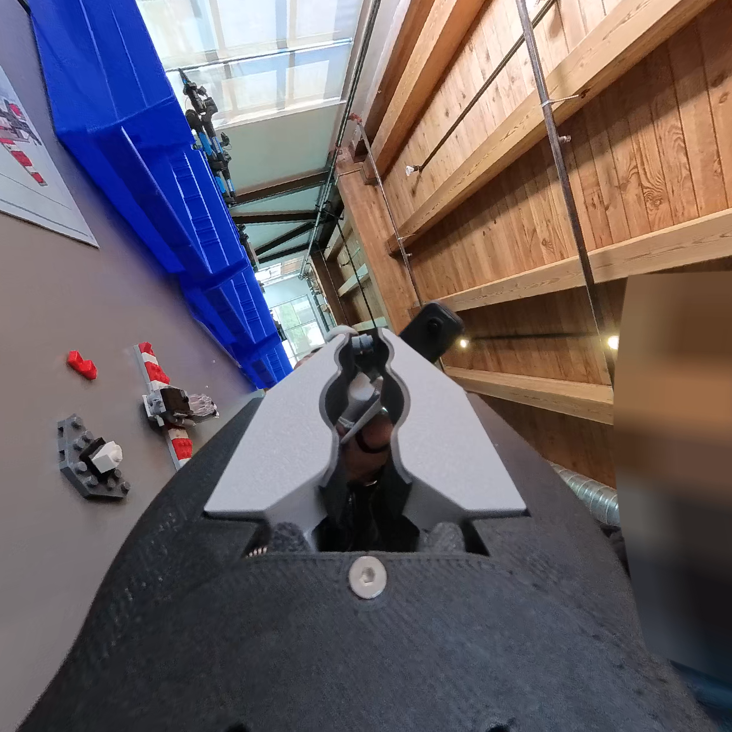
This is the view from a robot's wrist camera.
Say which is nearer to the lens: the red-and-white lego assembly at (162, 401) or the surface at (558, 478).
The surface at (558, 478)
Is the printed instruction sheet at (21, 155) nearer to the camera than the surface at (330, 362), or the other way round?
The surface at (330, 362)
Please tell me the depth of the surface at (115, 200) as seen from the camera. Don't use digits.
Thirteen inches
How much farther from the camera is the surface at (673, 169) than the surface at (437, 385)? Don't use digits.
Seventy-one inches
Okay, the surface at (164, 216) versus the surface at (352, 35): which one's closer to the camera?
The surface at (164, 216)
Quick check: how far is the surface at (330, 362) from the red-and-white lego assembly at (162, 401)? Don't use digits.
Seven inches
